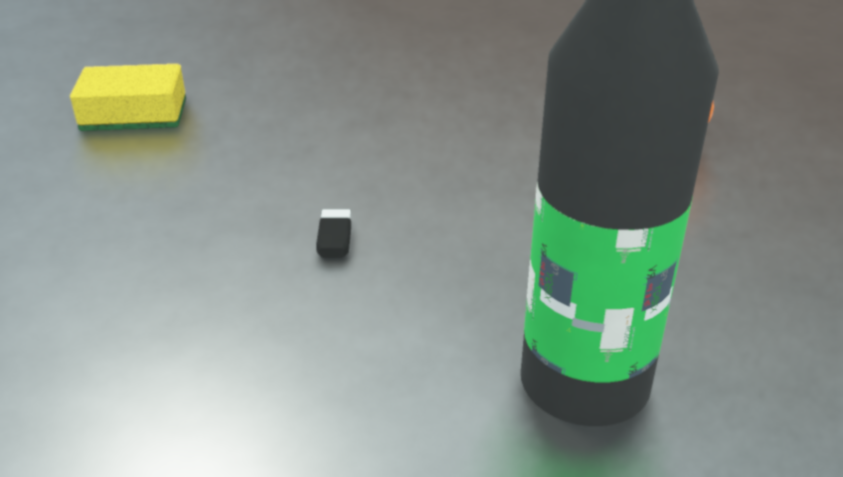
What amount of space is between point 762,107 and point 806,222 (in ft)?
0.658

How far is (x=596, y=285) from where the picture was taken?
1.688 feet

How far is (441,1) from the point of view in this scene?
3.763ft

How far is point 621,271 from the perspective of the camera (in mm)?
507

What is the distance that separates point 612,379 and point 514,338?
4.15 inches

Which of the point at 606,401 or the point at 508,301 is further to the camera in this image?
the point at 508,301

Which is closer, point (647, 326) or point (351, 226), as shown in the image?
point (647, 326)

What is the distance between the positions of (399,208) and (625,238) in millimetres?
315

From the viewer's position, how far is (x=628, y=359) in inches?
21.64

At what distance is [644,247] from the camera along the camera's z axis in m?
0.498

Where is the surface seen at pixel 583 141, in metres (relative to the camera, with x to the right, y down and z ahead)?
(0.083, -0.050, 0.468)

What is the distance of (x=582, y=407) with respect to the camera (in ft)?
1.881

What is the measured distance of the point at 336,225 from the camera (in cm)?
73.7

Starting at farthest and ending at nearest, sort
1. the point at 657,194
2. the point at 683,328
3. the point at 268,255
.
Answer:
1. the point at 268,255
2. the point at 683,328
3. the point at 657,194

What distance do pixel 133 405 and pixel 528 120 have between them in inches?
18.90

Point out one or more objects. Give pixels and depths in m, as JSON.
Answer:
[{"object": "plug", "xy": [334, 234], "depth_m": 0.727}]

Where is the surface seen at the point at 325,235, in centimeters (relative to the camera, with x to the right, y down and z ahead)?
(-7.6, -0.3, 72.6)

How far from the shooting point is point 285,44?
3.430 ft
